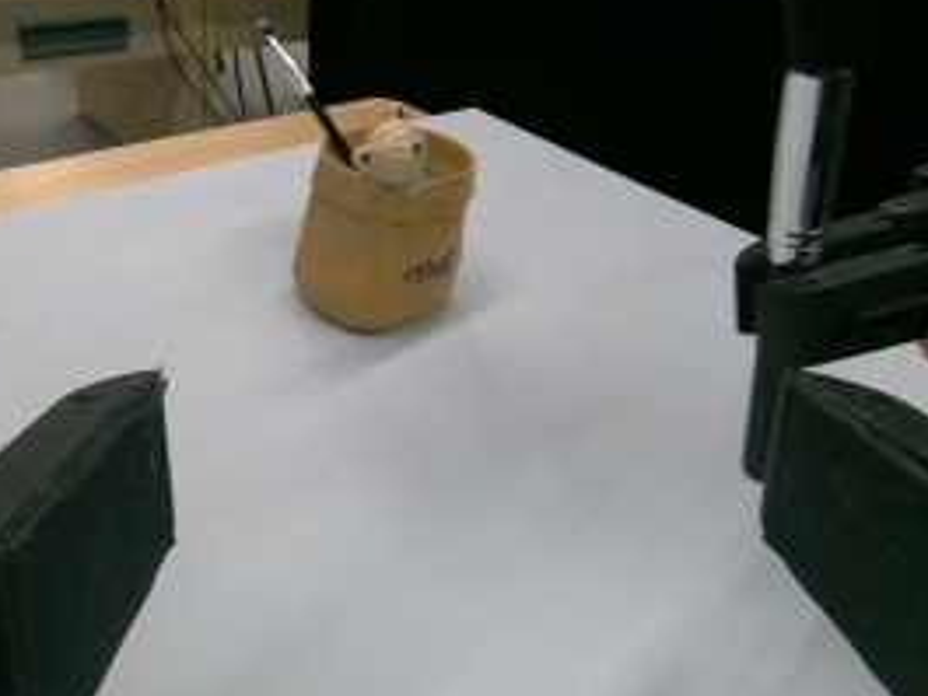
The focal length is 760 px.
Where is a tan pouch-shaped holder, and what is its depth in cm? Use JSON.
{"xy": [383, 236], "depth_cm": 34.0}
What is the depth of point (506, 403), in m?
0.341
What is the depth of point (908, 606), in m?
0.073
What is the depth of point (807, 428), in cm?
8.8
